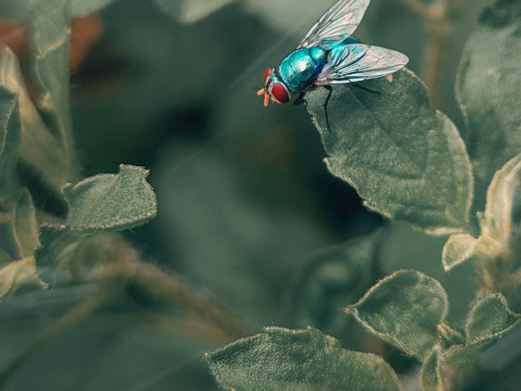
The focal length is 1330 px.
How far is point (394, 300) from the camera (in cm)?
8.4
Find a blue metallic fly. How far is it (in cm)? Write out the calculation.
Pixel: (330, 56)
Endpoints: (264, 96), (369, 0)
Apparent size = sqrt((369 - 264)**2 + (96 - 0)**2) = 142 px
Actual size ~ 1.0 cm
Depth = focal length * actual size / apparent size = 1330 * 1.0 / 142 = 9.4 cm
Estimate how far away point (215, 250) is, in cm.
10.9
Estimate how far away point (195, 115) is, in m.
0.111
